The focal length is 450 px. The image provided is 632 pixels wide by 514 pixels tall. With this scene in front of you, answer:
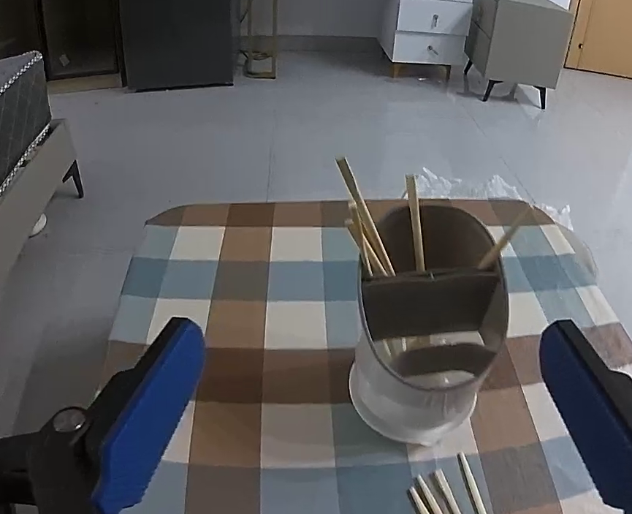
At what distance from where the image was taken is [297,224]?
1.936 feet

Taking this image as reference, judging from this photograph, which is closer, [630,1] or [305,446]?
[305,446]

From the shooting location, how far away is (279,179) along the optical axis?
4.260 feet

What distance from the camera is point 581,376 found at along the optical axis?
0.085 m

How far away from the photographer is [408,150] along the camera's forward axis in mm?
1448

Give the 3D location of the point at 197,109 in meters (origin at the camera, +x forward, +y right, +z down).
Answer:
(1.644, -0.470, -0.558)

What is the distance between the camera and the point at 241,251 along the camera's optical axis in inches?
21.64

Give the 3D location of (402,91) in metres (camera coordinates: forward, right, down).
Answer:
(1.833, 0.369, -0.715)

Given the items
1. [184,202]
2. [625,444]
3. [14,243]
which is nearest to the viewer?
[625,444]

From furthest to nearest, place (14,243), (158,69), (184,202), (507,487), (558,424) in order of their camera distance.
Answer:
(158,69), (184,202), (14,243), (558,424), (507,487)

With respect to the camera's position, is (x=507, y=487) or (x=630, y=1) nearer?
(x=507, y=487)

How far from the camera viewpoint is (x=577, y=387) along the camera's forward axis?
87 mm

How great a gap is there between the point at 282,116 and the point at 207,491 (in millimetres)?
1462

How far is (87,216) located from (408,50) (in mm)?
1476

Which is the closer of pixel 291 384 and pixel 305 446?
pixel 305 446

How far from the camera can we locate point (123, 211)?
3.828ft

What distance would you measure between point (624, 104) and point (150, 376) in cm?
269.5

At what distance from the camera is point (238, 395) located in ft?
1.329

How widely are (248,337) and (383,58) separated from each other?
2.033 meters

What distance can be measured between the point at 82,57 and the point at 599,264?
2.163 meters

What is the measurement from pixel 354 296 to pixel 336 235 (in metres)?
0.107

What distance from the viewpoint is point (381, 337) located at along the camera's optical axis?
0.342m

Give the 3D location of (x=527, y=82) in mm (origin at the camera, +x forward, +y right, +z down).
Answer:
(1702, 916, -752)
